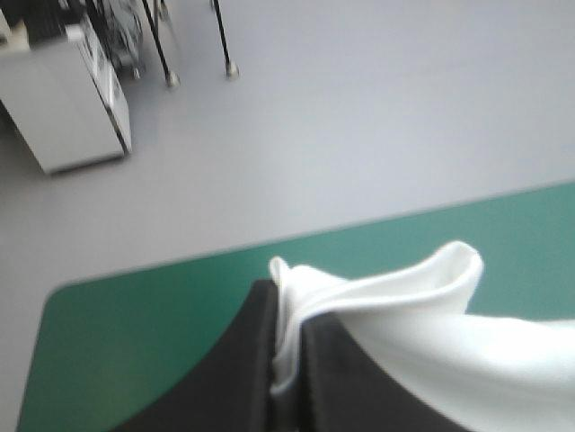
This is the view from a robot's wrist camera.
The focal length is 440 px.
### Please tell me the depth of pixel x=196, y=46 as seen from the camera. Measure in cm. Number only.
286.3

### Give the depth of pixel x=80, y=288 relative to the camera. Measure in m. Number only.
0.716

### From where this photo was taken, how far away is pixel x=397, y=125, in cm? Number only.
208.5

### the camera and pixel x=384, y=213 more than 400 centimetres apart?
Nope

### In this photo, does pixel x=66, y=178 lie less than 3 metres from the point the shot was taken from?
Yep

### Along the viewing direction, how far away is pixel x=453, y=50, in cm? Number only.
252.2

